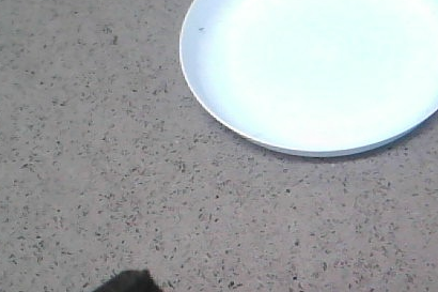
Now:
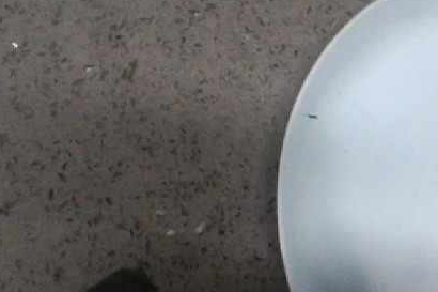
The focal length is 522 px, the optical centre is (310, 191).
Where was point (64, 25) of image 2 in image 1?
[78, 26]
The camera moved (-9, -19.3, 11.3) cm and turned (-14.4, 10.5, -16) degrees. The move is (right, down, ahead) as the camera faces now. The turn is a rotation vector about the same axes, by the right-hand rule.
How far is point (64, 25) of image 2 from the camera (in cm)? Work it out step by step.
In image 1: (78, 26)
Lens distortion: small
Without the rotation = (78, 26) rotated by (14.4, -10.5, 16) degrees = (-1, -255)
Shift in y = -255 - 25 = -280 px
Pixels from centre = -255 - 191 = -446 px
Depth = (focal length × move down - pixels from centre × move ahead) / shift = (522 × (-19.3) - (-446) × 11.3) / (-280) = (-10074.6 - (-5039.8)) / (-280) = -5034.8 / (-280) = 18.0 cm
